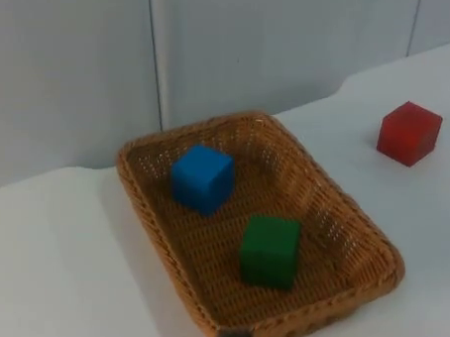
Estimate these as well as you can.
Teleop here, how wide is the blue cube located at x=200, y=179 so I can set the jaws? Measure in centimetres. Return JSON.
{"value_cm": 7.7}
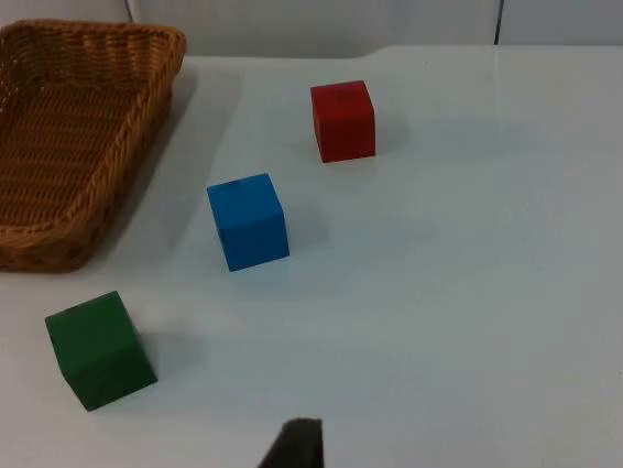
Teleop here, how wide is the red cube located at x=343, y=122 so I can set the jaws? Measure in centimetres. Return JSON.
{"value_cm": 5.4}
